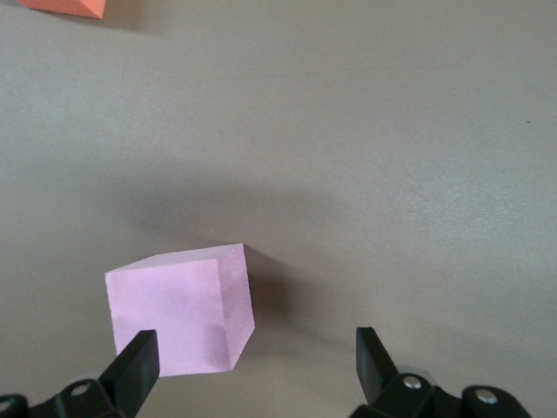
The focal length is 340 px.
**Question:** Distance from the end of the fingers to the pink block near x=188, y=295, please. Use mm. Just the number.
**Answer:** 40

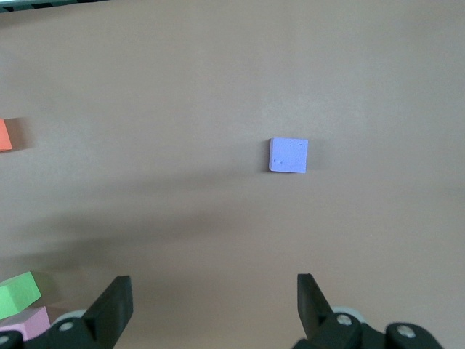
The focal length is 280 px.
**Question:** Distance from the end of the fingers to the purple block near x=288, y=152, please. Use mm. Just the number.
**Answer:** 354

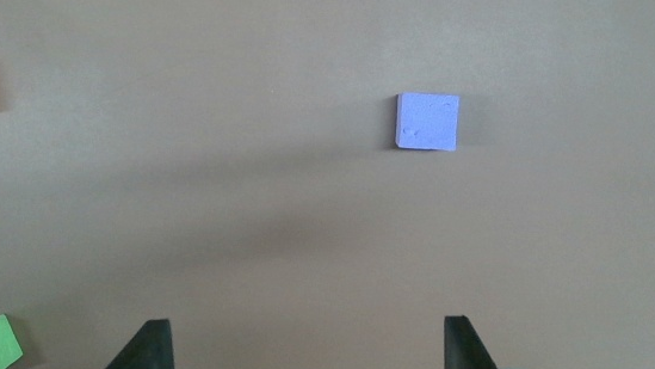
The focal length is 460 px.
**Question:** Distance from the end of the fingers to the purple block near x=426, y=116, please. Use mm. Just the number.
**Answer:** 355

